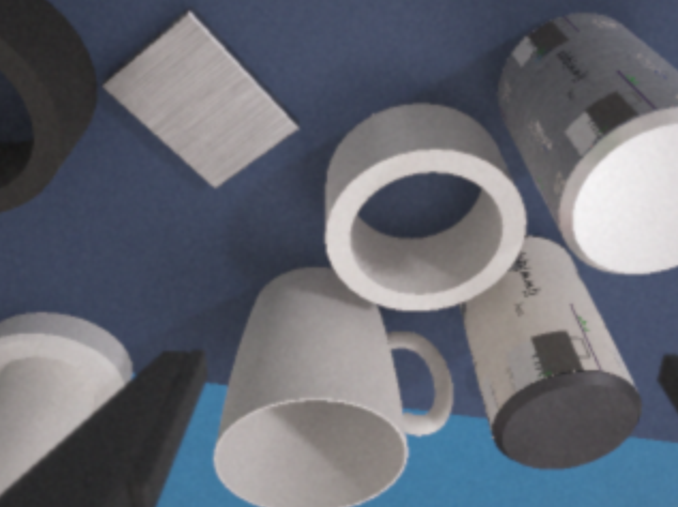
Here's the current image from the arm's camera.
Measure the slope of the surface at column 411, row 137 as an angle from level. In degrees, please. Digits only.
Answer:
90
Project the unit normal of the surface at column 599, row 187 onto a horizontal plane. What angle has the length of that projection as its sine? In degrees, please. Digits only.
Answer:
0
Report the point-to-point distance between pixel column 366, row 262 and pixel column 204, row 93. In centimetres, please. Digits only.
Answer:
11.7
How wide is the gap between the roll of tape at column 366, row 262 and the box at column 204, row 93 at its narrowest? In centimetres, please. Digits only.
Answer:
2.5
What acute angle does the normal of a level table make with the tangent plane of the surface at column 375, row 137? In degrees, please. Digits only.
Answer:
0
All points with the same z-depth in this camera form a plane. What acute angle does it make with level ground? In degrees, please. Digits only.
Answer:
39
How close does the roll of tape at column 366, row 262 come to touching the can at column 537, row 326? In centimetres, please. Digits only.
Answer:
1.1
